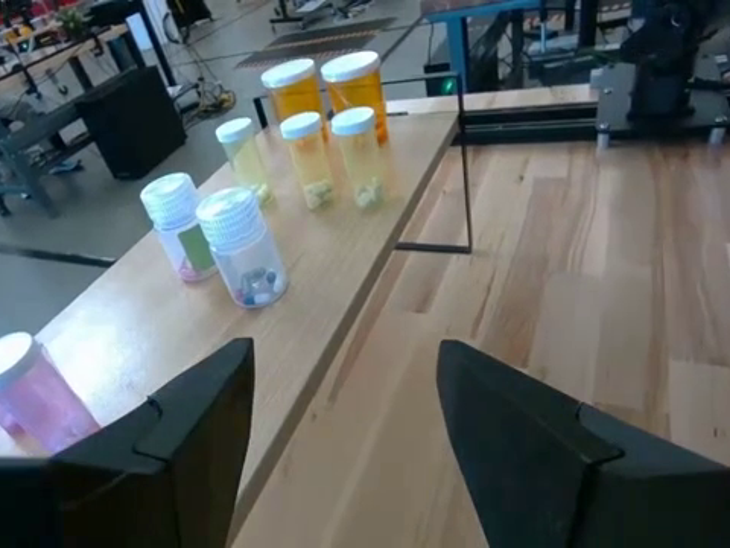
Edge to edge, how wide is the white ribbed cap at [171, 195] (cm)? About 3.1cm across.
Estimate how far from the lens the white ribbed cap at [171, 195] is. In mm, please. Its depth is about 283mm.
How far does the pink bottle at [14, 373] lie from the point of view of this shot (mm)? 186mm.
